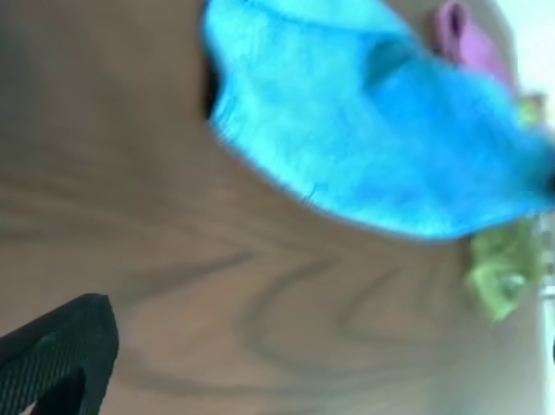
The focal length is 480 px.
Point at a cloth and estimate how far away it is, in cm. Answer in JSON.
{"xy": [385, 134], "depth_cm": 37.0}
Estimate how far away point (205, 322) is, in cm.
24.6
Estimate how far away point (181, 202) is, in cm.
24.3
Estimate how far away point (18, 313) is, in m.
0.17
